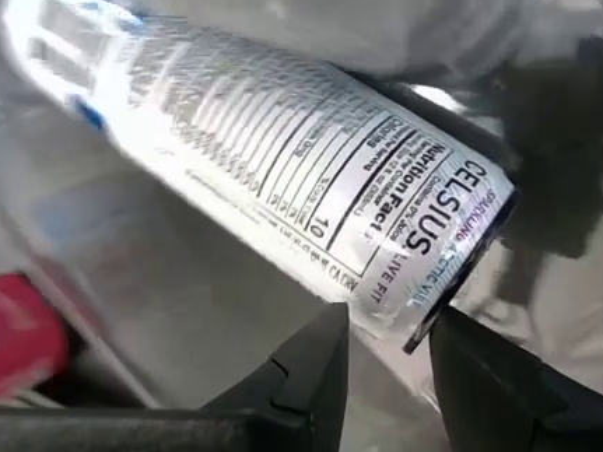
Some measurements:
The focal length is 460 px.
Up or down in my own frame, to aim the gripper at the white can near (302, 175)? It's up.
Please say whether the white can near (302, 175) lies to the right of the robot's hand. No.
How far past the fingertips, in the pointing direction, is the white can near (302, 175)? The white can near (302, 175): 8 mm.
